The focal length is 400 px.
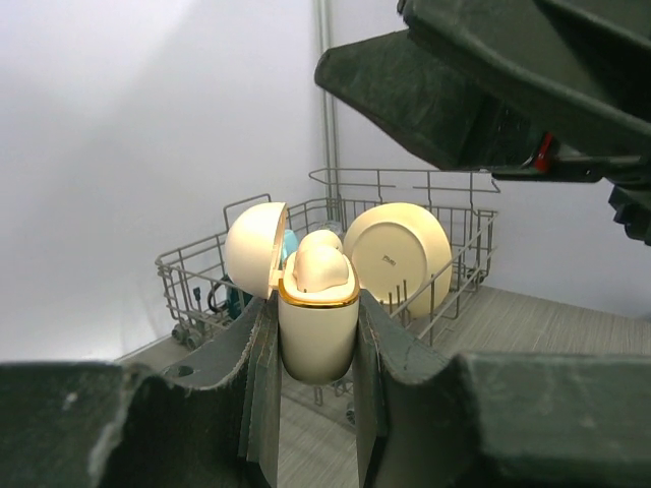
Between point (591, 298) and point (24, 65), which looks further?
point (591, 298)

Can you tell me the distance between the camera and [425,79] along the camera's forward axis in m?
0.166

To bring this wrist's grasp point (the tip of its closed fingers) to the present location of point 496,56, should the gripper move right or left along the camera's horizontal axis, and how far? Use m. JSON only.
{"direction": "right", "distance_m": 0.046}

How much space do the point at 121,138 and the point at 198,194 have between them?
0.171m

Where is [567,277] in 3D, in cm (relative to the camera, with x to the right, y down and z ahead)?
(47.3, 6.1, 77.8)

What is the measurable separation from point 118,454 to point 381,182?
0.965 m

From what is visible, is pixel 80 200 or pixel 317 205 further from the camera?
pixel 317 205

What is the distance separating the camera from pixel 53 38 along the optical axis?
55.5cm

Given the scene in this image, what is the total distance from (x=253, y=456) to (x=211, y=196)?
2.496 ft

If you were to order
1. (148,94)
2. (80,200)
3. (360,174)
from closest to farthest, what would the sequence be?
(80,200) < (148,94) < (360,174)

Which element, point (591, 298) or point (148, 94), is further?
point (591, 298)

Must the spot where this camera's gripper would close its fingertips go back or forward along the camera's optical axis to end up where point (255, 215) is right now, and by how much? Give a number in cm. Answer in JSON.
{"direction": "back", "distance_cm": 1.9}

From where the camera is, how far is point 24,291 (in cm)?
57.8

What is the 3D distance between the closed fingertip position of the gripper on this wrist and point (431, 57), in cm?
10.9

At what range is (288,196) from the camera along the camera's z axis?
959 mm

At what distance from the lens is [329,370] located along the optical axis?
109mm

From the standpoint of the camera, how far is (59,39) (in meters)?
0.560

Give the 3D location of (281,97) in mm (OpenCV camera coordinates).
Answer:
(-101, -333, 889)

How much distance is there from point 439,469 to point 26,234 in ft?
2.254

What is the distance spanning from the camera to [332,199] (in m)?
1.046

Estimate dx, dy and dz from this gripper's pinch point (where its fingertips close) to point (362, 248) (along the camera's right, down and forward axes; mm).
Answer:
(64, -14, 528)

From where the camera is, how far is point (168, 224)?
73.3 centimetres

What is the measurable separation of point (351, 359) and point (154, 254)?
2.255 ft

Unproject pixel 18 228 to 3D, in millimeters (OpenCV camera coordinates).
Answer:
(-436, -26, 559)

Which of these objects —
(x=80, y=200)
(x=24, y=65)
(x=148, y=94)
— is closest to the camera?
(x=24, y=65)

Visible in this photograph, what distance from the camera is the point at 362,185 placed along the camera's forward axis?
1003 millimetres

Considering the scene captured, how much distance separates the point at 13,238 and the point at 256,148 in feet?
1.525
